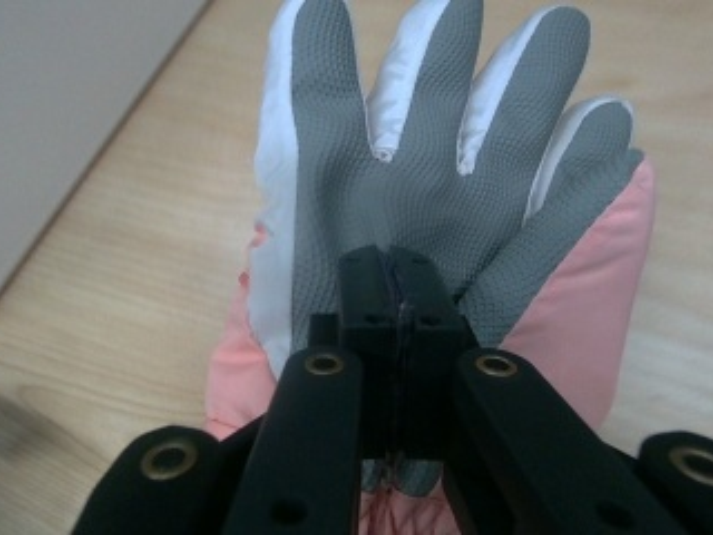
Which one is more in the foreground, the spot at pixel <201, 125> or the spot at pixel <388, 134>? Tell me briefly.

The spot at pixel <388, 134> sits closer.

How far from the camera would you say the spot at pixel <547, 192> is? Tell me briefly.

I'd estimate 15.0 centimeters.

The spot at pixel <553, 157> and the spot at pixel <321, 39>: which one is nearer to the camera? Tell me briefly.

The spot at pixel <321, 39>, it seems.

